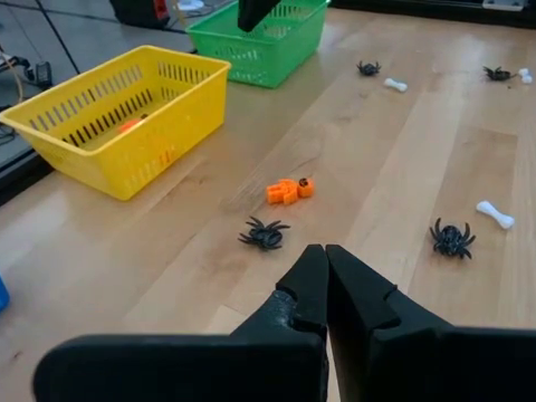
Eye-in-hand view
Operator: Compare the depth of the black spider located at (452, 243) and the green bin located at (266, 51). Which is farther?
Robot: green bin
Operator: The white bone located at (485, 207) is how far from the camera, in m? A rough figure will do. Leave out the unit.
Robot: 0.25
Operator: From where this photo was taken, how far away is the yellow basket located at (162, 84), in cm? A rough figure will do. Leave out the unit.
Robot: 36
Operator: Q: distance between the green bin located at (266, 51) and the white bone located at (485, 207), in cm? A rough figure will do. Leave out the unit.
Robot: 26
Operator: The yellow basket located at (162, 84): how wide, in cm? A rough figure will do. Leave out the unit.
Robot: 15
